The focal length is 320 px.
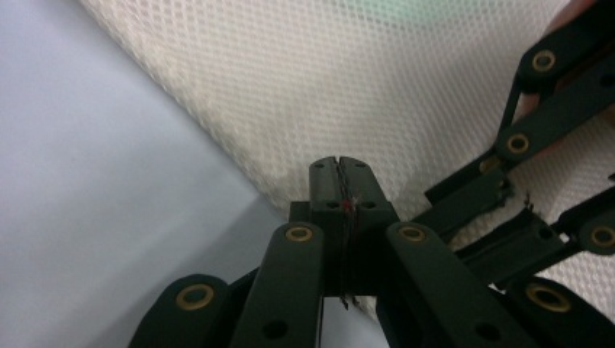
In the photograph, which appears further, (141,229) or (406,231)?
(141,229)

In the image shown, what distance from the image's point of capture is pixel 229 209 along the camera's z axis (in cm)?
11.2

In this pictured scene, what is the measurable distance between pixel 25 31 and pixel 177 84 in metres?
0.060

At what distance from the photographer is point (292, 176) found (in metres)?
0.105

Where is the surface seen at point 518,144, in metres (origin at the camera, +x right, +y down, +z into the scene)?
(0.072, -0.010, 0.107)

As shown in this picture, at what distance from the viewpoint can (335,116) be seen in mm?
124

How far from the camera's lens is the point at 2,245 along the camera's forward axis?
9.5cm

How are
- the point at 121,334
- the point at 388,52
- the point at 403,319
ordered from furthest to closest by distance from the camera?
the point at 388,52 → the point at 121,334 → the point at 403,319

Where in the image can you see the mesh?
[377,80]

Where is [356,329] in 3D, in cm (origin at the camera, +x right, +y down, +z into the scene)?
(1.5, 4.8, 9.7)

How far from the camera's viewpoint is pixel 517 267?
0.335 ft

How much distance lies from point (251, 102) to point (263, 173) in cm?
2.9

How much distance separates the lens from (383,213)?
0.253 ft

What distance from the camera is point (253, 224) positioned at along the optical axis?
0.112m

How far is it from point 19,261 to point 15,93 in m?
0.059

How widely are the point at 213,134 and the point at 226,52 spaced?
38 mm

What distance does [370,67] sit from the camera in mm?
146

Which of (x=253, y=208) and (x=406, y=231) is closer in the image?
(x=406, y=231)
